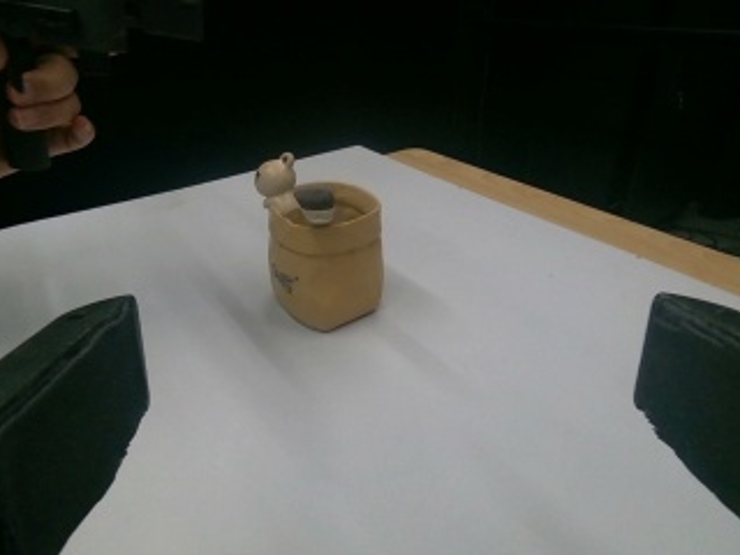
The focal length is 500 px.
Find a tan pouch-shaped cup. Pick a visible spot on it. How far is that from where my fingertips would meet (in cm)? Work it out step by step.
Where the fingertips would meet: at (383, 306), depth ≈ 11.2 cm
Tan pouch-shaped cup: at (324, 257), depth ≈ 30.7 cm
Ahead = object depth - fingertip depth = 30.7 - 11.2 = 19.5 cm
Right of the fingertips ≈ -2.0 cm
Down from the fingertips ≈ -1.8 cm
Total distance = √(ahead² + right² + down²) = √(19.5² + (-2.0)² + (-1.8)²) = 19.7 cm
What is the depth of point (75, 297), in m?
0.38
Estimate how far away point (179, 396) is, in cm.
28.6
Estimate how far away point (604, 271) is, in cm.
38.5
